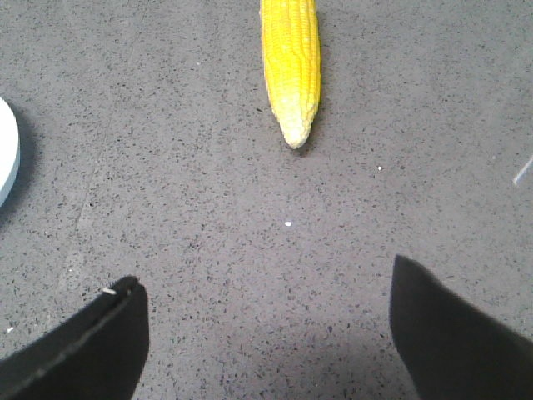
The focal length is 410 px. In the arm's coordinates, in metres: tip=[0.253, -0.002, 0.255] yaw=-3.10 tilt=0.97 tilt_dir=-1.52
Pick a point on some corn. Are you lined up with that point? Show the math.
Corn: pixel (289, 24)
Where the gripper would land if lowered vertically: (278, 392)
Offset right in the image ≈ 0.016 m
Offset up in the image ≈ 0.269 m
Image right, in the arm's axes = (cos(yaw), sin(yaw)) = (cos(-3.10), sin(-3.10)) = (-0.999, -0.042)
Image up, in the arm's axes = (-sin(yaw), cos(yaw)) = (0.042, -0.999)
Move = offset right · image right + offset up · image up = 0.016 · (-0.999, -0.042) + 0.269 · (0.042, -0.999) = (-0.005, -0.269) m
New position = tip + move = (0.253, -0.002) + (-0.005, -0.269) = (0.248, -0.271) m
Length of the move = √((-0.005)² + (-0.269)²) = 0.269 m
Lined up (within 0.02 m)? 0.269 ≥ 0.02, so no
